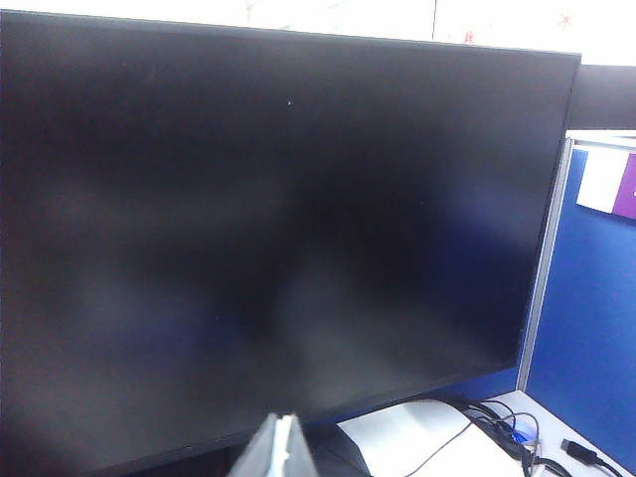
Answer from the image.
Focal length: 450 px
What depth does the camera see the point at column 513, row 119 at (inches)? Digits only.
17.5
Has the point at column 367, row 273 got more than 30 inches of space between it and the camera? Reply YES or NO.
NO
Tell me which of the point at column 235, row 64 and the point at column 341, row 335 sits nearer to the lens.
point at column 235, row 64
Judging by depth only, is the point at column 516, row 302 nearer to the viewer than the point at column 40, row 49? Reply YES or NO.
NO
What's the camera's distance to the point at column 354, row 219 (inches)? Digits only.
16.1
Distance between the point at column 513, row 119 and the point at column 367, row 273 please
Answer in inches. Digits only.
8.2
